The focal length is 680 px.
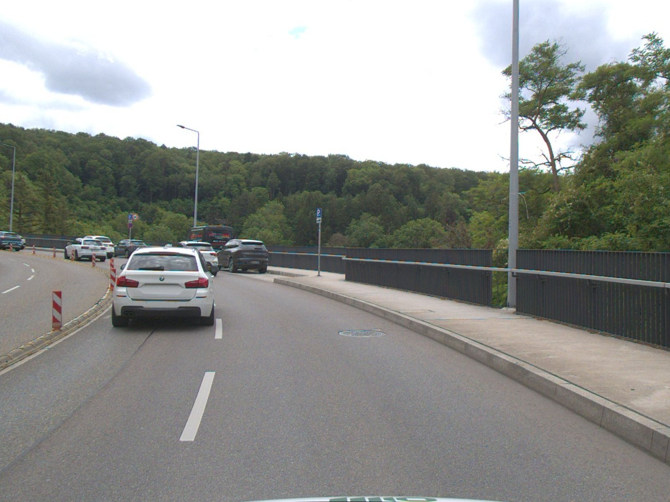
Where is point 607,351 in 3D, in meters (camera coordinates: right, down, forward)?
(3.62, 1.27, 8.92)

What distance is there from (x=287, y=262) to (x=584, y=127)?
69.6 feet

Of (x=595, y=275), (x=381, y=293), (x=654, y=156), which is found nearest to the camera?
(x=595, y=275)

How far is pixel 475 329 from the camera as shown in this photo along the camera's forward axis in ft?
37.1

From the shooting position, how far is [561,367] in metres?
7.75

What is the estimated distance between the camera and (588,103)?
1029 inches

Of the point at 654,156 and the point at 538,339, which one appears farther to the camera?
the point at 654,156

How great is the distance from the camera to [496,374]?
8.31 m

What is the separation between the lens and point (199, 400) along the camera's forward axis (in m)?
6.81

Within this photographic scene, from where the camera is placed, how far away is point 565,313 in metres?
12.4

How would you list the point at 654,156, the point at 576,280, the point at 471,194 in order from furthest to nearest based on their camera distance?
1. the point at 471,194
2. the point at 654,156
3. the point at 576,280

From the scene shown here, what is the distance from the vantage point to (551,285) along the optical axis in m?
13.0

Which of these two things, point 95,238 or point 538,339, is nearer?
point 538,339

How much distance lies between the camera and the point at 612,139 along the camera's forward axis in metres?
22.8

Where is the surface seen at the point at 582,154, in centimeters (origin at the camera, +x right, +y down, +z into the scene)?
(865, -320, 2344)

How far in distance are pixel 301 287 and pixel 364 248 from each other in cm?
639

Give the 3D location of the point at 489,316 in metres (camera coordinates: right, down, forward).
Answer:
(3.06, 1.24, 13.30)

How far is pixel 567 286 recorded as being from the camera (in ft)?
40.6

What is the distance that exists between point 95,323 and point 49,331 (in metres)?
1.16

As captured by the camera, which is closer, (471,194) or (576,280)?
(576,280)

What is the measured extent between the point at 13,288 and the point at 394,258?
12191mm

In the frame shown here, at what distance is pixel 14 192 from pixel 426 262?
66.4 metres

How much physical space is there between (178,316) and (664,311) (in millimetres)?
7629
